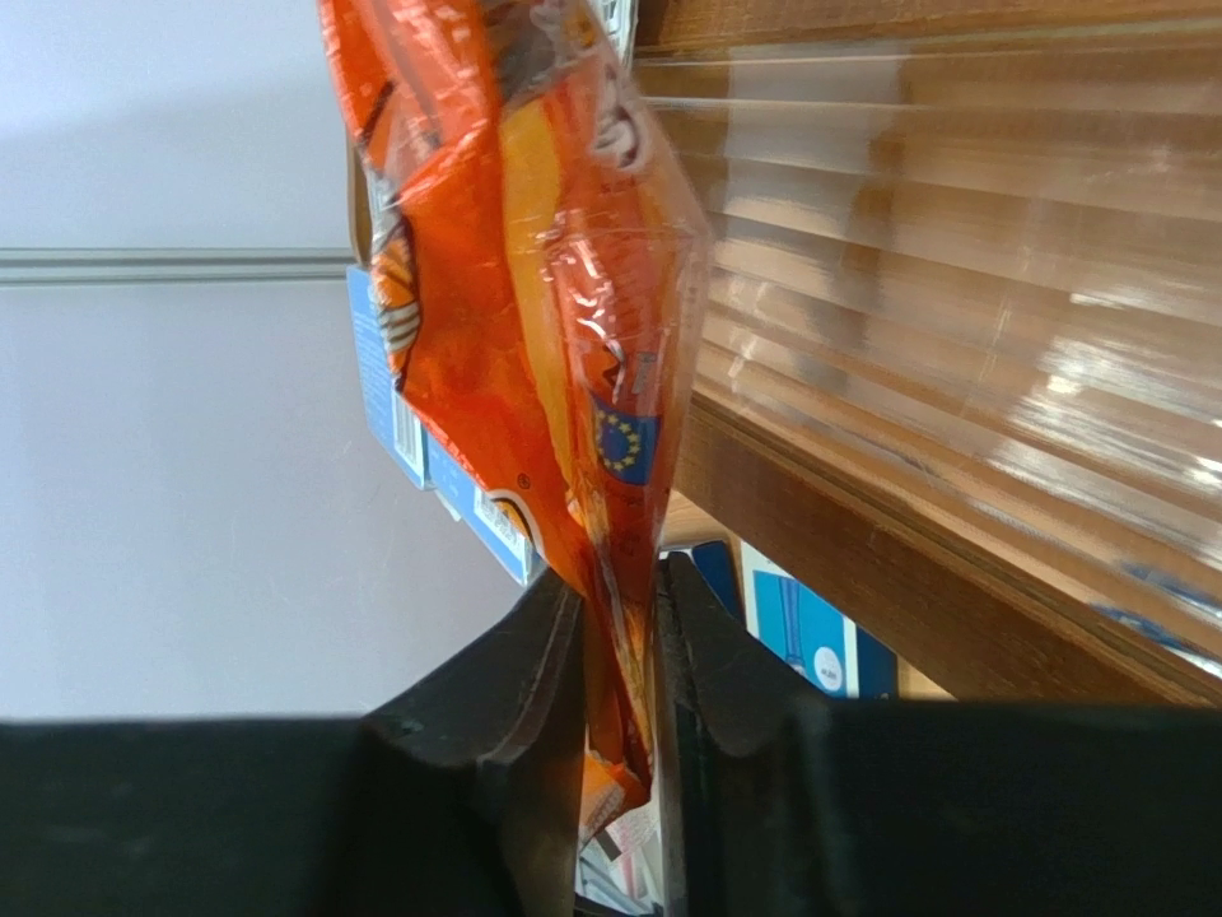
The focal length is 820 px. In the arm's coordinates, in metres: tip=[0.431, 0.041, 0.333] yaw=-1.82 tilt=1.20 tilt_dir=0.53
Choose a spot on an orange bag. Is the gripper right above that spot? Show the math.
Orange bag: at (530, 250)
Going straight down, the gripper lands at: (733, 532)
Error right in the picture ≈ 0.025 m (measured in the arm's xy plane; from this camera angle, the point appears left of the landing spot)
Error up in the picture ≈ 0.050 m
Picture right, in the arm's axes = (cos(yaw), sin(yaw)) = (cos(-1.82), sin(-1.82)) = (-0.247, -0.969)
Picture up, in the arm's axes = (-sin(yaw), cos(yaw)) = (0.969, -0.247)
Move = error right × picture right + error up × picture up = 0.025 × (-0.247, -0.969) + 0.050 × (0.969, -0.247) = (0.042, -0.037) m
Goal = tip + move = (0.431, 0.041) + (0.042, -0.037) = (0.473, 0.004) m
Distance to move = √(0.042² + (-0.037)²) = 0.056 m
Lined up (within 0.02 m)? 0.056 ≥ 0.02, so no
